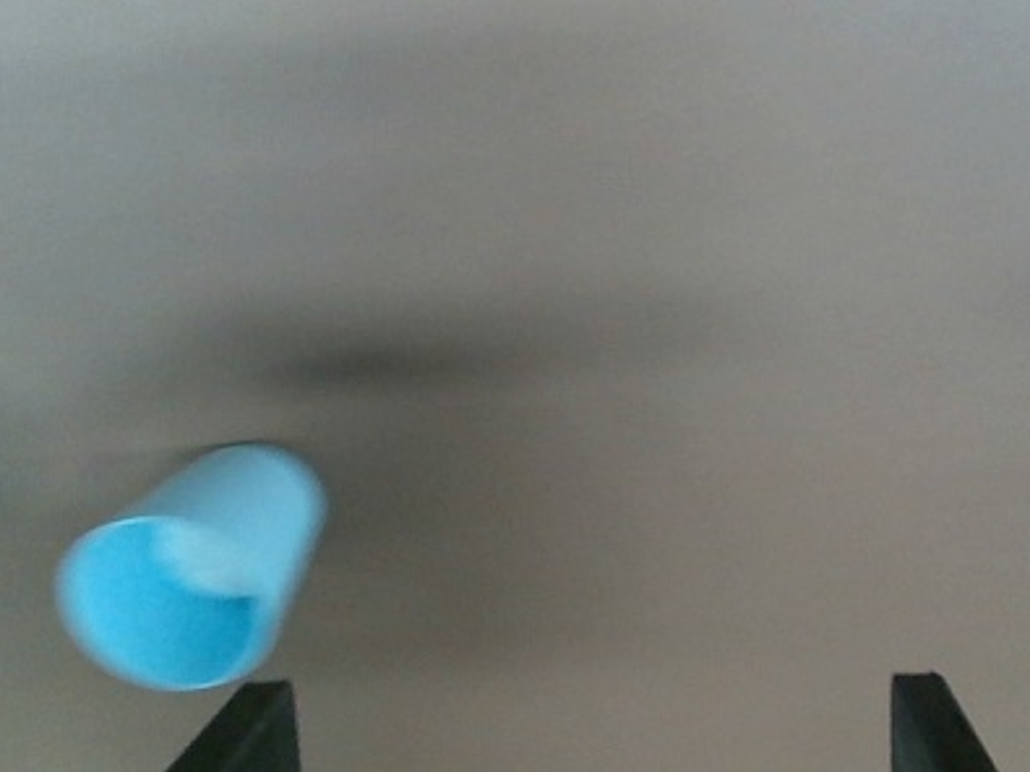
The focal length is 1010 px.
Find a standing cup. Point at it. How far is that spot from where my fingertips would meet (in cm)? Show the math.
Where the fingertips would meet: pixel (599, 689), depth ≈ 16.4 cm
Standing cup: pixel (194, 582), depth ≈ 41.6 cm
Ahead = object depth − fingertip depth = 41.6 − 16.4 = 25.2 cm
Right of the fingertips ≈ -18.5 cm
Down from the fingertips ≈ 4.8 cm
Total distance = √(ahead² + right² + down²) = √(25.2² + (-18.5)² + 4.8²) = 31.6 cm
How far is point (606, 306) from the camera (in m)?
0.415
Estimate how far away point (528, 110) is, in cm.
38.9
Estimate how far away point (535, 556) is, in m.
0.457
